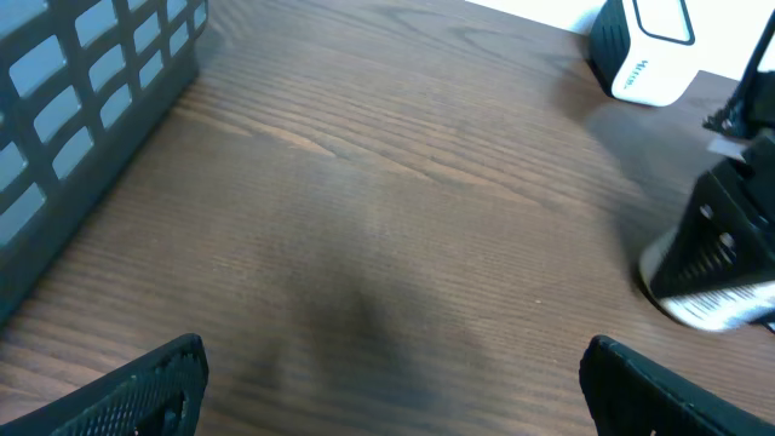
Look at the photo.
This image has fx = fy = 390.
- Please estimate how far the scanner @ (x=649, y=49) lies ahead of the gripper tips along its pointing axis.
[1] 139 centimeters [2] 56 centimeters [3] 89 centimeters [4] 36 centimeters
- [4]
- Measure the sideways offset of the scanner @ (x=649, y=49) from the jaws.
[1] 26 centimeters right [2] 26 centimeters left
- [1]
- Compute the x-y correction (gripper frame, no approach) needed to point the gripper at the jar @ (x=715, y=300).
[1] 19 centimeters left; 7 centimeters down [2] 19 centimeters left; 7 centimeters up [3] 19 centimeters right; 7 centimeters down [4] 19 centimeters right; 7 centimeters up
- [3]
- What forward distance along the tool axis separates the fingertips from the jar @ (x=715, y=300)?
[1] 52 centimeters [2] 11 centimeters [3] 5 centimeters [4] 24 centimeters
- [2]
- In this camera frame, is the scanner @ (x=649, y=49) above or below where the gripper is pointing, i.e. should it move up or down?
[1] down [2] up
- [2]
